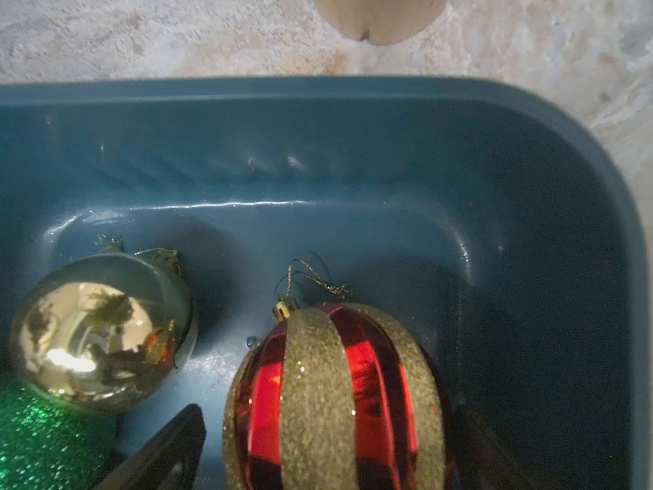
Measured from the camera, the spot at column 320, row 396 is 7.3 centimetres away.
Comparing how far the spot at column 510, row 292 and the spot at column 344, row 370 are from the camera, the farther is the spot at column 510, row 292.
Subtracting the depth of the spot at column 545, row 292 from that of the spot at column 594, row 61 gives 4.4 centimetres.
